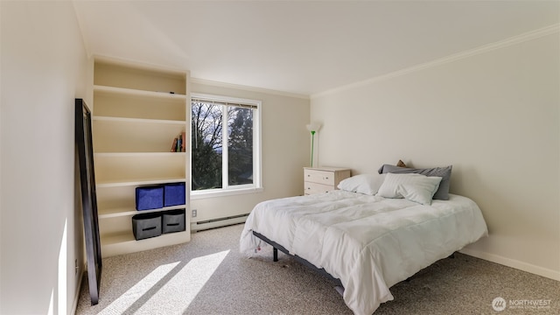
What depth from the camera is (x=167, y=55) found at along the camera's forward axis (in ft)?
9.28

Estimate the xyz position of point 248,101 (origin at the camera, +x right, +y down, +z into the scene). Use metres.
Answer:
(-0.52, -0.95, 4.14)

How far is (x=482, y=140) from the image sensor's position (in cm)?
268

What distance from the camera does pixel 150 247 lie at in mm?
3016

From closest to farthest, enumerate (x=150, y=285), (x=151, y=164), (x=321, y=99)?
1. (x=150, y=285)
2. (x=151, y=164)
3. (x=321, y=99)

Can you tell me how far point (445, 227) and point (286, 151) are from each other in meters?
2.87

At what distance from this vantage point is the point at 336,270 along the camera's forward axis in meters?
1.73

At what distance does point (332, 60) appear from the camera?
2998 mm

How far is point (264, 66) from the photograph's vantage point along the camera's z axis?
315 cm

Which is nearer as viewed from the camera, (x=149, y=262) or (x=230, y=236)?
(x=149, y=262)

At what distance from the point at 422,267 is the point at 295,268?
1.15m

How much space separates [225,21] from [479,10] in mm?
2053

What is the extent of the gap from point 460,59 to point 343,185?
1.99 metres

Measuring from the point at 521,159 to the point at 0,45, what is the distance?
3.65 meters

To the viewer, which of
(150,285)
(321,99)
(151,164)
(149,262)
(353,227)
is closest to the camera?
(353,227)

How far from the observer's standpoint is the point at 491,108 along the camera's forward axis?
2621 millimetres

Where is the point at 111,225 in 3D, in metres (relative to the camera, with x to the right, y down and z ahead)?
(-2.11, 0.85, 3.09)

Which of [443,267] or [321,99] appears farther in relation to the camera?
[321,99]

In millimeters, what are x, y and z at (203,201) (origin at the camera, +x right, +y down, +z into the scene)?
(-1165, 672, 3754)

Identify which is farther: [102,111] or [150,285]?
[102,111]

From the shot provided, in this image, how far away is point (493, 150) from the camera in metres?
2.61

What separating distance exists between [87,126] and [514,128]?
4.11 m

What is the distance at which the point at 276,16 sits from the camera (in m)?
2.02
